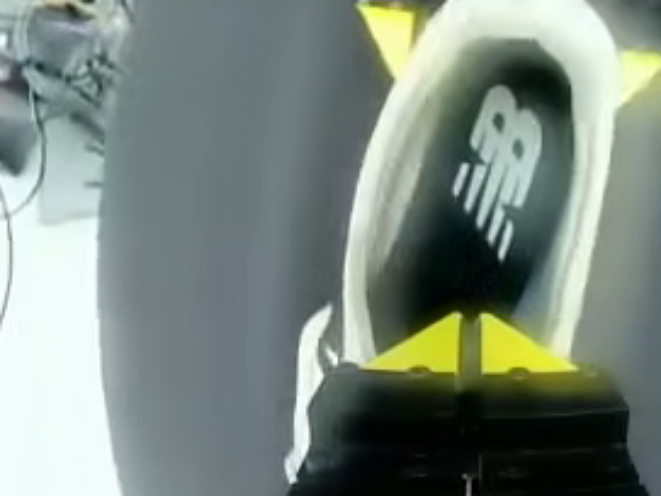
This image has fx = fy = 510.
Of the black insole seen at <501, 178> and the point at <134, 183>, the camera is closer to the black insole seen at <501, 178>.
Of the point at <205, 485> and the point at <321, 18>, the camera is closer to the point at <321, 18>.
The point at <263, 392> sits 28.6 cm from the camera.
